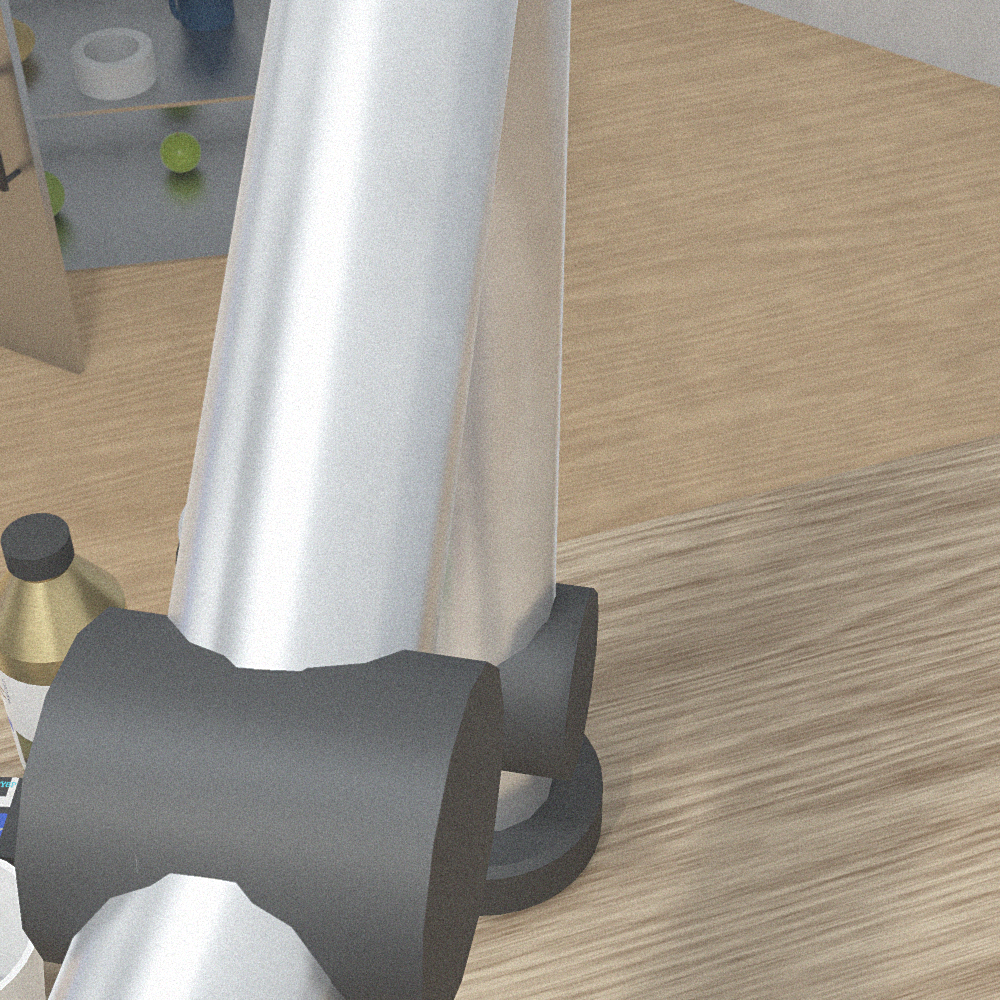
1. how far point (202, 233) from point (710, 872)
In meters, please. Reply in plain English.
Measured in 3D, the distance from point (202, 233) to point (710, 872) is 2.121 meters.
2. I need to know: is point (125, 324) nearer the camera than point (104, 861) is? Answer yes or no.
no
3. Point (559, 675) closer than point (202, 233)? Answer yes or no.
yes
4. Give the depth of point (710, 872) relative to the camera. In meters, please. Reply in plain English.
The distance between the lens and point (710, 872) is 0.899 meters.
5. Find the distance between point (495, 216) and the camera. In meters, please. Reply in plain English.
The depth of point (495, 216) is 0.679 meters.
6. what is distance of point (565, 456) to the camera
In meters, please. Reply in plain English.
Point (565, 456) lies at roughly 2.501 meters from the camera.
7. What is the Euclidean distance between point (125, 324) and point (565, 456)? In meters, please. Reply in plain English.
The estimated distance from point (565, 456) to point (125, 324) is 0.677 meters.
